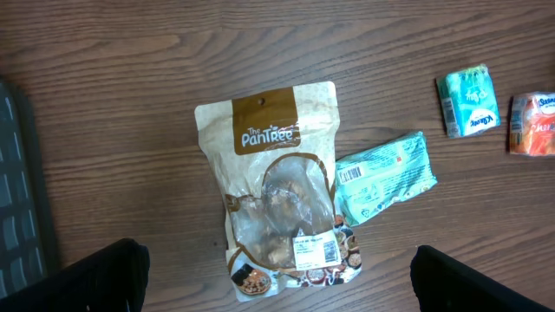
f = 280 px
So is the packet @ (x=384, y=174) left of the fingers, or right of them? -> right
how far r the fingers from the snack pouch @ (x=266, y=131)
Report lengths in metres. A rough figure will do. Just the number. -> 0.20
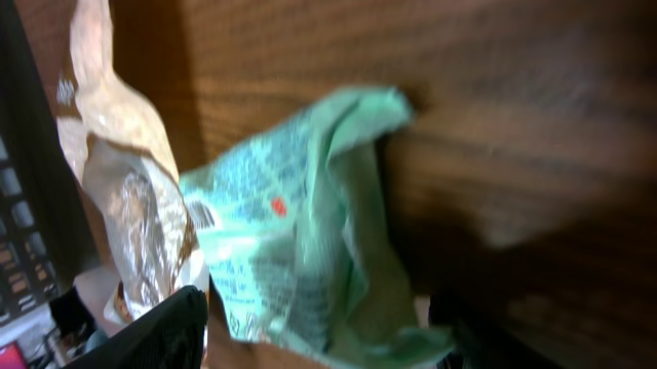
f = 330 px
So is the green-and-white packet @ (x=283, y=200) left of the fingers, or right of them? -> left
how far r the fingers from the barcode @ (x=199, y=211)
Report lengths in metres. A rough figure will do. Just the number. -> 0.07
